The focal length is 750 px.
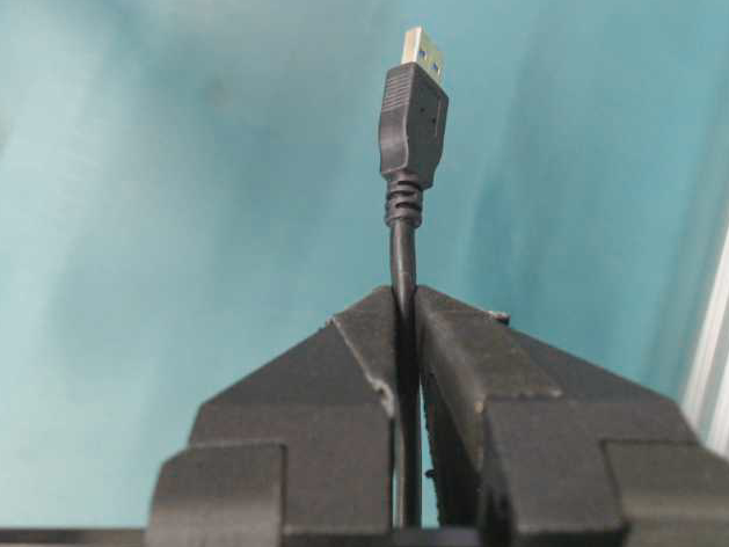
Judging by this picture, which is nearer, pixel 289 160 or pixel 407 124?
pixel 407 124

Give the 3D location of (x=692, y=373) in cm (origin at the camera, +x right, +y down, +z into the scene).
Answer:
(8.8, 2.7, 20.2)

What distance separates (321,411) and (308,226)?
14.5 centimetres

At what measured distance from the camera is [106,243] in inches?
8.60

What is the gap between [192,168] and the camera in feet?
0.731

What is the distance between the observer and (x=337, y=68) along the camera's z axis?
229 mm

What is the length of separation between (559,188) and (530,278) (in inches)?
1.12

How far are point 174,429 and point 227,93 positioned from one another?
0.329 feet

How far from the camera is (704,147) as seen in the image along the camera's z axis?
220 millimetres

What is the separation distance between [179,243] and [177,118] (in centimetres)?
3.9

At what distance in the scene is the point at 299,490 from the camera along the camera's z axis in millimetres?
67

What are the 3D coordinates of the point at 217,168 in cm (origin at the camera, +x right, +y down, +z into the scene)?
(-4.3, -3.1, 22.3)

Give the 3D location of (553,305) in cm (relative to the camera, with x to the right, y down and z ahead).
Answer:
(5.3, 0.9, 21.2)

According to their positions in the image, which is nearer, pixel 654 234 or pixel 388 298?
pixel 388 298

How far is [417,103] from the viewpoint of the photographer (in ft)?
0.529

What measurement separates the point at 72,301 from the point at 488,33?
0.147 meters

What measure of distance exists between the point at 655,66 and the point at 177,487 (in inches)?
8.12

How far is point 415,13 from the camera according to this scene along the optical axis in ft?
0.762

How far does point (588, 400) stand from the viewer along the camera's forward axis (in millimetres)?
80

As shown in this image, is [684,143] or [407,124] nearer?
[407,124]

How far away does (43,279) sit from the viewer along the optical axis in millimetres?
216
